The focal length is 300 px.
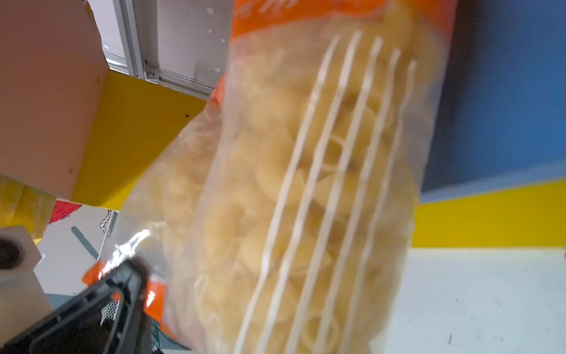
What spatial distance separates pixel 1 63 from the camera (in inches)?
10.44

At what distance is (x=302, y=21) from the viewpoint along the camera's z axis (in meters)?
0.08

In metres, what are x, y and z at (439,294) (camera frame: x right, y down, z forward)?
(0.149, 0.104, 0.264)

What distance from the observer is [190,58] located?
0.69 m

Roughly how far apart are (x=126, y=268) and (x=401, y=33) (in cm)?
15.4

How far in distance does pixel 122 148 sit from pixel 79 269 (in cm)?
29.3

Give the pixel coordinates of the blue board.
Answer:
(564, 97)

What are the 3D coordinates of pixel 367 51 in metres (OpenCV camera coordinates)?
(0.020, -0.027, 0.069)

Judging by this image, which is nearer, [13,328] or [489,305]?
[13,328]

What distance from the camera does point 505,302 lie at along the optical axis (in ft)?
0.68

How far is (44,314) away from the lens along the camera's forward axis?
0.19 m

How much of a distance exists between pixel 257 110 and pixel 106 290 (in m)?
0.14

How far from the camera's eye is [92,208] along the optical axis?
2.093ft

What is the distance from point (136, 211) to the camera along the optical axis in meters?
0.15

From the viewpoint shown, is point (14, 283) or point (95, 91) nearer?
point (14, 283)

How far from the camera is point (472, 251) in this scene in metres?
0.24

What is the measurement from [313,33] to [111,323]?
18.3 cm

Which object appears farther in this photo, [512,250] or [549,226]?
[512,250]
